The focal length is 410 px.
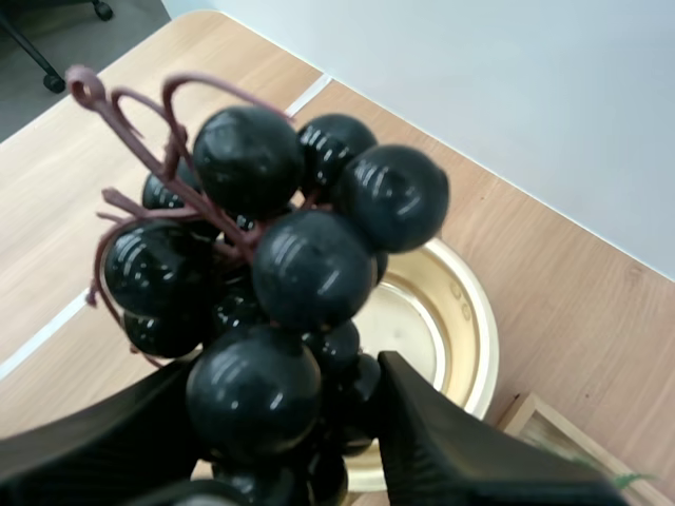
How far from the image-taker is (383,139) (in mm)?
395

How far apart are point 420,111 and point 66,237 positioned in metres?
0.350

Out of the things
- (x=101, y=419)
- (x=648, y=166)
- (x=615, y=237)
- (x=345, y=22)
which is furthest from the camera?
(x=345, y=22)

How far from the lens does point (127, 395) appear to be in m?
0.096

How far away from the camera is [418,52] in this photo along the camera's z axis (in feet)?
1.070

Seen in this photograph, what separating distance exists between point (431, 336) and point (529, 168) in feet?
0.532

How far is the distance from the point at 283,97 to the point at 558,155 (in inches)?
10.64

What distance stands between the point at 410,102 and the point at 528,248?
6.61 inches

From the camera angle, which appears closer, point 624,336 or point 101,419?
point 101,419

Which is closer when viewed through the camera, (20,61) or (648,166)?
(648,166)

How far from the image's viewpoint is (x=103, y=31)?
1.554 meters

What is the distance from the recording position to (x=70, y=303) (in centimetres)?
35.2

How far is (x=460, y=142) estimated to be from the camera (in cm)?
37.2

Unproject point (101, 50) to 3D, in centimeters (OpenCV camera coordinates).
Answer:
(-89.1, -76.9, 151.4)

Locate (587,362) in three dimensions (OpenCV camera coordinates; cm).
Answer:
(18.0, 7.7, 29.7)

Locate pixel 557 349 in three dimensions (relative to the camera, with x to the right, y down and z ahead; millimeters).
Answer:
(161, 69, 302)

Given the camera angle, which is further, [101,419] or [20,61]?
[20,61]

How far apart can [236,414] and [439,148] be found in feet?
1.142

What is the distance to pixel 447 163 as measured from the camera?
1.237 feet

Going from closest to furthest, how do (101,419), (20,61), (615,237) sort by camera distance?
(101,419), (615,237), (20,61)

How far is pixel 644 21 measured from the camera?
0.206 m

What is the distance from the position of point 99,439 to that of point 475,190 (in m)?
0.344

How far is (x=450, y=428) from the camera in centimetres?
7.9
